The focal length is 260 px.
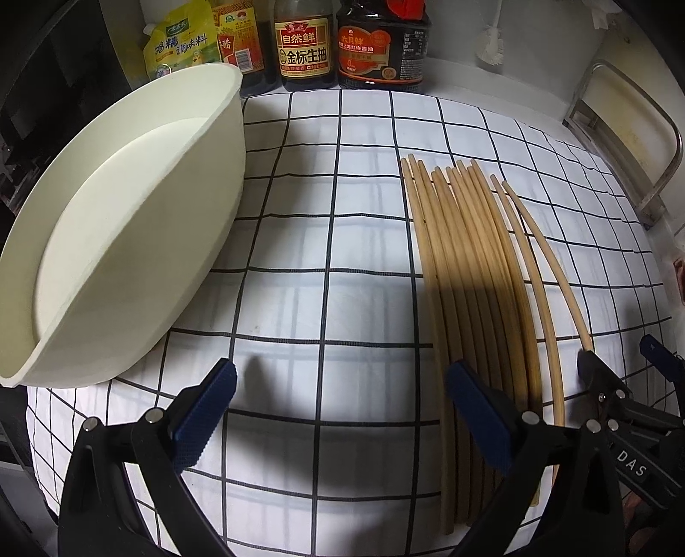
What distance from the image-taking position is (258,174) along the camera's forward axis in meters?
0.178

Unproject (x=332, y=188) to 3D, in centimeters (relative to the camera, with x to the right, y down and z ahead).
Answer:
(-0.7, -6.7, 16.9)

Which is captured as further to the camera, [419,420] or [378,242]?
[378,242]

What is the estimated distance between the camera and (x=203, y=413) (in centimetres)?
7.5

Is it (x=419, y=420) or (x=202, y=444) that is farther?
(x=419, y=420)

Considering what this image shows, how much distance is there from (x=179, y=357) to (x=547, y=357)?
214mm

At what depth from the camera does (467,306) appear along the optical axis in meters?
0.131

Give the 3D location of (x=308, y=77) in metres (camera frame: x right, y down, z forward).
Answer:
(-0.038, -0.238, 0.225)

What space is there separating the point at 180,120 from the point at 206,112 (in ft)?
0.140

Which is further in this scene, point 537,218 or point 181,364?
point 537,218

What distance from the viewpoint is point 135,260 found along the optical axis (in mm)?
72

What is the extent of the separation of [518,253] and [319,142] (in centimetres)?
17.4

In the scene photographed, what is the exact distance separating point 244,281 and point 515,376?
159mm

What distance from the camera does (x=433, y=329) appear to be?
0.418 feet

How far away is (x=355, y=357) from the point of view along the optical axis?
0.406 ft

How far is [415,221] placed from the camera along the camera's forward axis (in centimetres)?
15.4

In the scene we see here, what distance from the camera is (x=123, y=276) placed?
0.069 metres

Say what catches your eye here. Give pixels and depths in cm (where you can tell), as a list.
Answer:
- white checked cloth (326, 240): 15.1 cm
- cream tub (129, 240): 6.4 cm
- seasoning pouch (180, 43)
